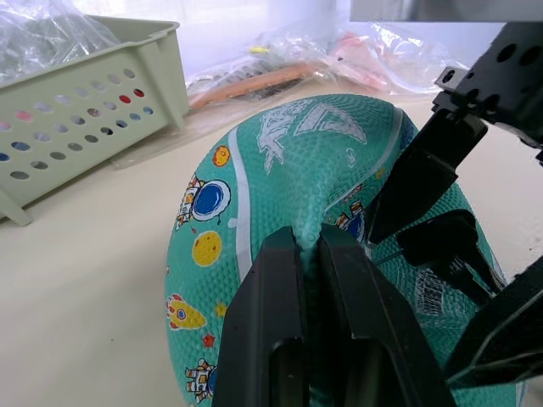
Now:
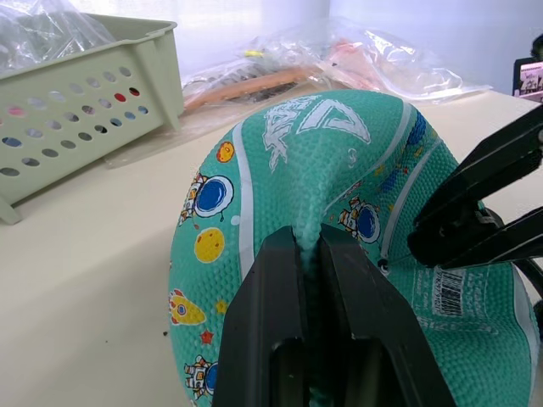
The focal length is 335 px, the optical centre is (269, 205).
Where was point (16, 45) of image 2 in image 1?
[24, 50]
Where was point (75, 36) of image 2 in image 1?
[80, 40]
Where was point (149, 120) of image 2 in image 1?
[154, 121]
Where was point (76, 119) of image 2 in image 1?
[83, 121]
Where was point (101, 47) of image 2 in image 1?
[105, 50]
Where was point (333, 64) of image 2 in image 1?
[339, 59]
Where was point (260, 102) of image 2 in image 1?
[265, 99]
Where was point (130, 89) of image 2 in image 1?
[134, 90]
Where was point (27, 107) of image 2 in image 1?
[34, 111]
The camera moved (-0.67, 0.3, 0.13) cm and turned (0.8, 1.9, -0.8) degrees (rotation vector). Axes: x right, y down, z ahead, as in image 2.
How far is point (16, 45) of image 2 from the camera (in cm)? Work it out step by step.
In image 1: (24, 50)
Lens distortion: small
Corrected for the turn = (24, 50) rotated by (-0.8, -1.9, 0.8) degrees = (10, 48)
Disparity in x = 10 - 16 = -6 px, too small to triangulate
Depth: about 34.9 cm
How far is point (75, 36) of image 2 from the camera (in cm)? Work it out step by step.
In image 1: (80, 40)
Lens distortion: small
Corrected for the turn = (80, 40) rotated by (-0.8, -1.9, 0.8) degrees = (69, 40)
Disparity in x = 69 - 75 = -6 px, too small to triangulate
Depth: about 34.0 cm
